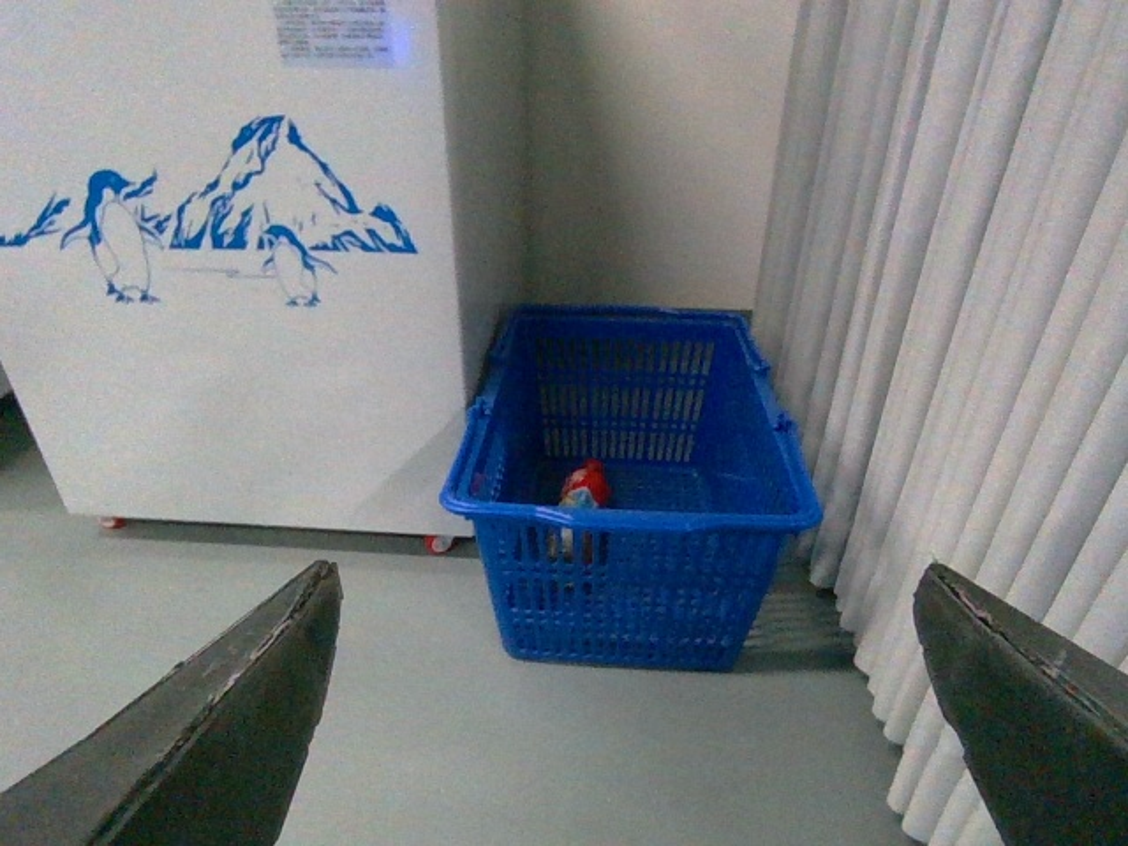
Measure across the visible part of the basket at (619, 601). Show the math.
Real size ≈ 33.7 cm
Opposite edges: (447, 476), (817, 498)
Size in the image = √((817 - 447)² + (498 - 476)²) = 371 px
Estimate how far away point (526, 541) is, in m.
0.68
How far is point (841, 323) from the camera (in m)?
0.79
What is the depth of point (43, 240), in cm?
68.4
